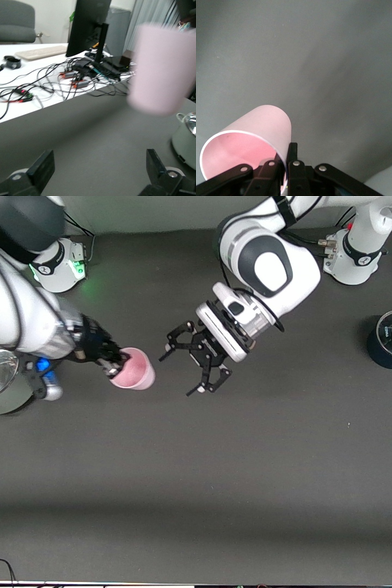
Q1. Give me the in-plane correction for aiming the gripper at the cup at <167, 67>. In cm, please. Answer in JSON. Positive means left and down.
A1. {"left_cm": -8.1, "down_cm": -9.9}

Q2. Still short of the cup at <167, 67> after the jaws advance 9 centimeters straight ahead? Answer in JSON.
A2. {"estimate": false}

